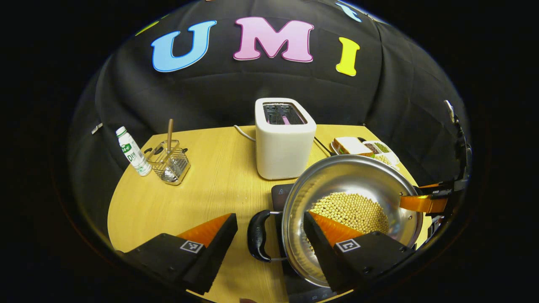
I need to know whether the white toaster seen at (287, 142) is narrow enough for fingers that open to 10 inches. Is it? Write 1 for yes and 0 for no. 1
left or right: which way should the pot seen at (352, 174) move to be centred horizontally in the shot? left
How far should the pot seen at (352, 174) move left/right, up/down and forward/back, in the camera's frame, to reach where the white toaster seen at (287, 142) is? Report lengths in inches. 5.1 inches to the left, 2.7 inches up and 1.0 inches forward
